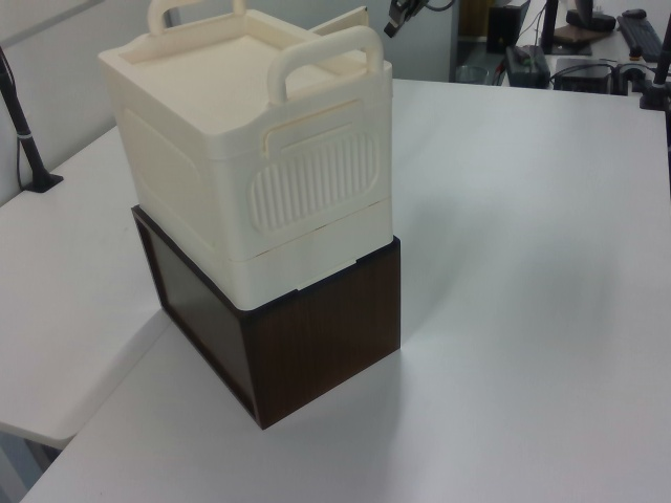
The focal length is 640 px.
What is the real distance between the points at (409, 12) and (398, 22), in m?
0.026
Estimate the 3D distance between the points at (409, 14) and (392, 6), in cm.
4.6
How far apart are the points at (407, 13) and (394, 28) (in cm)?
4.3
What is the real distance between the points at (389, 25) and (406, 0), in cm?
8.5
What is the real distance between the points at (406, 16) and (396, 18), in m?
0.019
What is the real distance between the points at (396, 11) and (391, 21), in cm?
6.2
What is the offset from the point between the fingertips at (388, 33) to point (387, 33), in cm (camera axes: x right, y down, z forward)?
-0.3, 0.4, -1.2
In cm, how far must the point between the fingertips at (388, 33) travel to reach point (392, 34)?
1.4
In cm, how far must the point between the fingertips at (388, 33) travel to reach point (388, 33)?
1.5
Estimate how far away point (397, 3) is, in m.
1.083
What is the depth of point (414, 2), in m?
1.102
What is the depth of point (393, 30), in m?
1.173
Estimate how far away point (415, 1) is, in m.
1.101
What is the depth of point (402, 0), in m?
1.084
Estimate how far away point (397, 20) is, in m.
1.122
